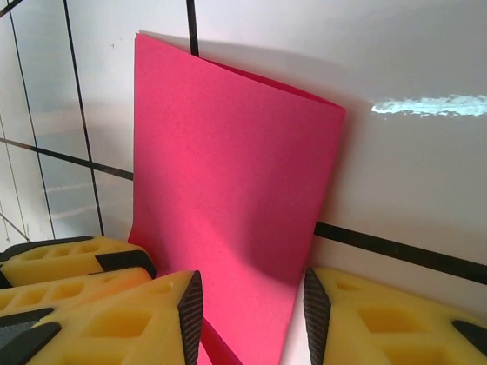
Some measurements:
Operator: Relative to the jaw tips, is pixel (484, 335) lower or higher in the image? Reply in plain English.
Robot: In the image, pixel (484, 335) appears lower than the jaw tips.
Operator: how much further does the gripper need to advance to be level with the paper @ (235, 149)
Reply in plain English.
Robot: Projected onto the approach axis, the distance from the fingertips to the paper @ (235, 149) comes to 25 millimeters.
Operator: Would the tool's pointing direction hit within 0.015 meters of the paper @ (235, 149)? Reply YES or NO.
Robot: NO.
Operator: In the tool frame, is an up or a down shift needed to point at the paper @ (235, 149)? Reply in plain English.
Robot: To aim directly at the paper @ (235, 149), the end effector must shift, in its own frame, up.
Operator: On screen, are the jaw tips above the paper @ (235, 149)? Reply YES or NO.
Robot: NO.
